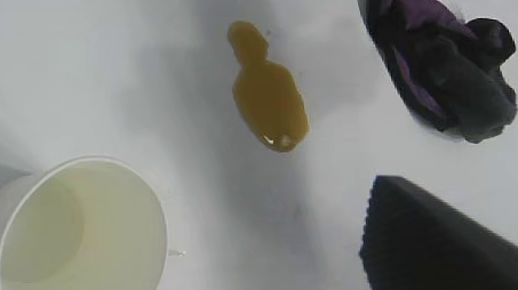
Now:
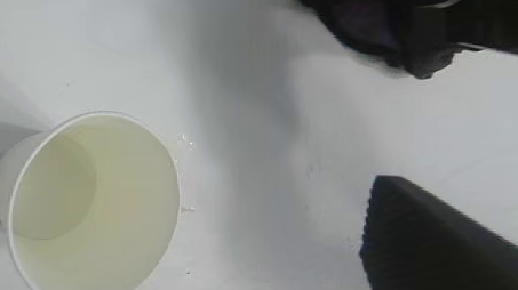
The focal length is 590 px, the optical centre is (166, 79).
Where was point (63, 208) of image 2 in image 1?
[51, 251]
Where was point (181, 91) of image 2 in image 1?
[170, 135]
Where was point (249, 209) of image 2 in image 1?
[237, 254]
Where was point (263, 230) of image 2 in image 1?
[251, 275]
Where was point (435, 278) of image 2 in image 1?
on the gripper
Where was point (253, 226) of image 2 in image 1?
[240, 271]
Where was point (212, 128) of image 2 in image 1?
[200, 172]
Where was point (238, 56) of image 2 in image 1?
[227, 101]
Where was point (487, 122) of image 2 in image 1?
[472, 169]
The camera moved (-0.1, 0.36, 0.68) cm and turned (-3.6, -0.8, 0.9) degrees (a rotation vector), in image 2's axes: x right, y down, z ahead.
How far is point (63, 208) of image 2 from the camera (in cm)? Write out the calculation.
Match in image 1: (51, 251)
Lens distortion: small
Without the rotation = (51, 251) rotated by (3.6, 0.8, -0.9) degrees = (64, 213)
Disparity in y = 213 - 208 = 5 px, too small to triangulate
Estimated depth ≈ 29.9 cm
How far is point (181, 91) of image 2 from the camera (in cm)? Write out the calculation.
Match in image 1: (170, 135)
Lens distortion: small
Without the rotation = (170, 135) rotated by (3.6, 0.8, -0.9) degrees = (179, 98)
Disparity in y = 98 - 91 = 7 px, too small to triangulate
Estimated depth ≈ 33.6 cm
